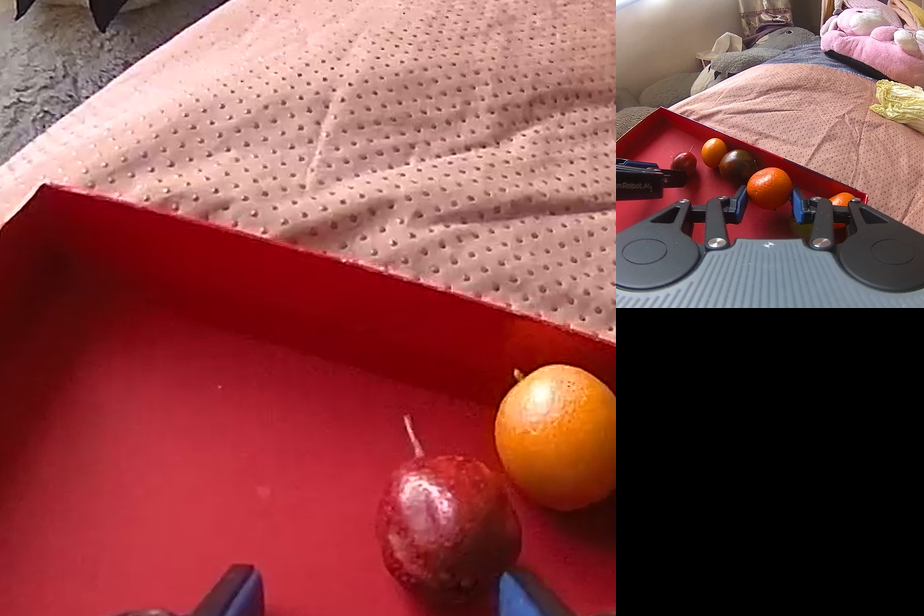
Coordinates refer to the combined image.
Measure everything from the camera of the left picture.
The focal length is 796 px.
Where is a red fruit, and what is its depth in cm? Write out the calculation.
Position in the image: (448, 524)
Opposite edges: (403, 585), (477, 459)
Size in the image = √((477 − 403)² + (585 − 459)²) = 146 px
Real size ≈ 3.2 cm
Depth = focal length × real size / size in the image = 796 × 3.2 / 146 = 17.4 cm
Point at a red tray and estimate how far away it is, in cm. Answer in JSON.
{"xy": [113, 418], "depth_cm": 19.3}
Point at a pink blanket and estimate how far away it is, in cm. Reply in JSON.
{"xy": [474, 141], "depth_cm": 28.9}
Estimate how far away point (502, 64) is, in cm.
31.2
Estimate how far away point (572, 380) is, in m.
0.191
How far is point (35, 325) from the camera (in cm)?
20.3
